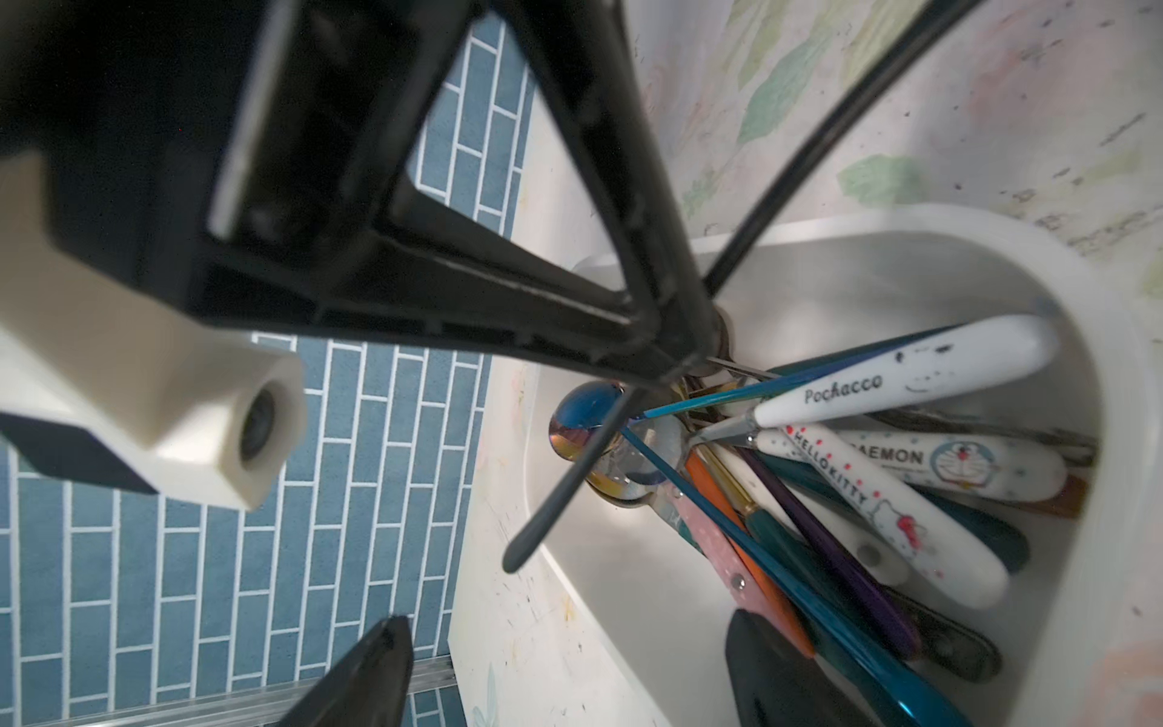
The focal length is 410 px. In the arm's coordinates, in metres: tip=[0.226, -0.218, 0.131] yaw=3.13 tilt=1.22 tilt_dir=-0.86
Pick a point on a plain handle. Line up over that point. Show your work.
Plain handle: pixel (857, 570)
Where the gripper would land: (810, 589)
Error right in the image ~ 0.013 m
Error up in the image ~ 0.006 m
Image right, in the arm's axes = (cos(yaw), sin(yaw)) = (cos(3.13), sin(3.13)) = (-1.000, 0.012)
Image up, in the arm's axes = (-sin(yaw), cos(yaw)) = (-0.012, -1.000)
Move = error right * image right + error up * image up = 0.013 * (-1.000, 0.012) + 0.006 * (-0.012, -1.000) = (-0.013, -0.006) m
New position = tip + move = (0.226, -0.218) + (-0.013, -0.006) = (0.213, -0.224) m
Length of the move = sqrt((-0.013)**2 + (-0.006)**2) = 0.014 m
Lined up already (within 0.02 m)? 0.014 < 0.02, so yes
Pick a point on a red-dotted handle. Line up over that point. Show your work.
Red-dotted handle: pixel (881, 503)
Where the gripper would land: (810, 589)
Error right in the image ~ 0.033 m
Error up in the image ~ 0.023 m
Image right, in the arm's axes = (cos(yaw), sin(yaw)) = (cos(3.13), sin(3.13)) = (-1.000, 0.012)
Image up, in the arm's axes = (-sin(yaw), cos(yaw)) = (-0.012, -1.000)
Move = error right * image right + error up * image up = 0.033 * (-1.000, 0.012) + 0.023 * (-0.012, -1.000) = (-0.033, -0.023) m
New position = tip + move = (0.226, -0.218) + (-0.033, -0.023) = (0.193, -0.241) m
Length of the move = sqrt((-0.033)**2 + (-0.023)**2) = 0.040 m
Lined up already (within 0.02 m)? 0.040 >= 0.02, so no
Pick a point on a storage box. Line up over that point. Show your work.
Storage box: pixel (944, 220)
Where the gripper would land: (810, 589)
Error right in the image ~ 0.067 m
Error up in the image ~ 0.078 m
Image right, in the arm's axes = (cos(yaw), sin(yaw)) = (cos(3.13), sin(3.13)) = (-1.000, 0.012)
Image up, in the arm's axes = (-sin(yaw), cos(yaw)) = (-0.012, -1.000)
Move = error right * image right + error up * image up = 0.067 * (-1.000, 0.012) + 0.078 * (-0.012, -1.000) = (-0.068, -0.077) m
New position = tip + move = (0.226, -0.218) + (-0.068, -0.077) = (0.158, -0.295) m
Length of the move = sqrt((-0.068)**2 + (-0.077)**2) = 0.103 m
Lined up already (within 0.02 m)? 0.103 >= 0.02, so no
